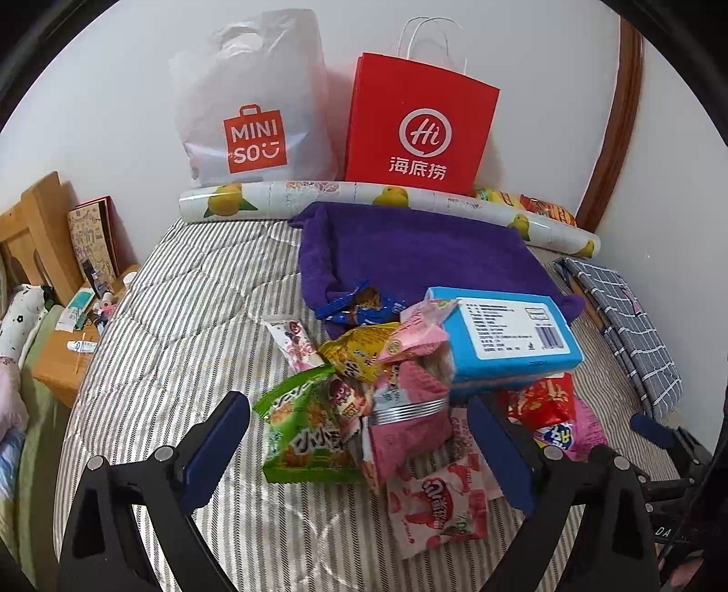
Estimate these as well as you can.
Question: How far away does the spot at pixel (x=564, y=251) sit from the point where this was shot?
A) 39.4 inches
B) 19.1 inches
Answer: B

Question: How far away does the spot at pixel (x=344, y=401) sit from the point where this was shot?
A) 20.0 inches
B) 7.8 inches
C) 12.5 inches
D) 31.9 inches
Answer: B

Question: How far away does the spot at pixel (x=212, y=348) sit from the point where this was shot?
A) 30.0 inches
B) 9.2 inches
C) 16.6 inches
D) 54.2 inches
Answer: B

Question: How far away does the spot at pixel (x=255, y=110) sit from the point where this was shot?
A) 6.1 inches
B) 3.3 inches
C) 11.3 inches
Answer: C

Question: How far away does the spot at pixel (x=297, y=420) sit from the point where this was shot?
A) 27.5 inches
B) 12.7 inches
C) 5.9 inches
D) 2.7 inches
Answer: C

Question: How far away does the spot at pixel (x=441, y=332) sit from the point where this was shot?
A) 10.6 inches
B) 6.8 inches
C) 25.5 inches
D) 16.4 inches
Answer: B

